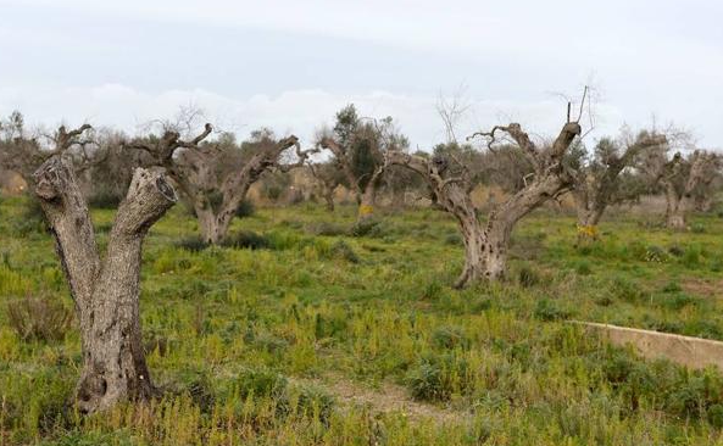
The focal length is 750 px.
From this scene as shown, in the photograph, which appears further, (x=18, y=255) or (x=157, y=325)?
(x=18, y=255)

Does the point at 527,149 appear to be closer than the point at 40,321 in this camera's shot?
No

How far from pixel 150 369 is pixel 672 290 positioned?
37.6ft

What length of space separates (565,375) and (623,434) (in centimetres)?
219

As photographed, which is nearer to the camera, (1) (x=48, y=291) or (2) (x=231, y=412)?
(2) (x=231, y=412)

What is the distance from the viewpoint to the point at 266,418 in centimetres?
698

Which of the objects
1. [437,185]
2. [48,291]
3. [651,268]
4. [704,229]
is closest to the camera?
[48,291]

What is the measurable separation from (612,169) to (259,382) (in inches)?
823

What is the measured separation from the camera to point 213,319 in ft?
37.7

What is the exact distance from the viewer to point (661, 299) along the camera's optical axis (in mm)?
14448

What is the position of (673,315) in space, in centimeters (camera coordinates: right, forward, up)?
(527, 1272, -155)

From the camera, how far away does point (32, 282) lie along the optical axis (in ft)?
45.4

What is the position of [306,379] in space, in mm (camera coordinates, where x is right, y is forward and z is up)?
(-648, 8917, -1851)

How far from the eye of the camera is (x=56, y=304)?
36.4ft

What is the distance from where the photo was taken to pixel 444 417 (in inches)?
302

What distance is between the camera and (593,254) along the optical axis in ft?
72.0

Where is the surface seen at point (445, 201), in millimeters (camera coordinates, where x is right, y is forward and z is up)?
(1801, 16152, 457)

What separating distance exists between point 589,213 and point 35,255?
683 inches

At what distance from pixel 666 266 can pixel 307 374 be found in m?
13.8

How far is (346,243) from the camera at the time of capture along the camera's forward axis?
2289 centimetres

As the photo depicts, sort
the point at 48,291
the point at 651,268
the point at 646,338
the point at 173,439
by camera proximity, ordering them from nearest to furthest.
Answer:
the point at 173,439 → the point at 646,338 → the point at 48,291 → the point at 651,268

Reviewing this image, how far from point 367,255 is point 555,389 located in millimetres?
13171

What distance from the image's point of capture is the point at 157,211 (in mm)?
7012
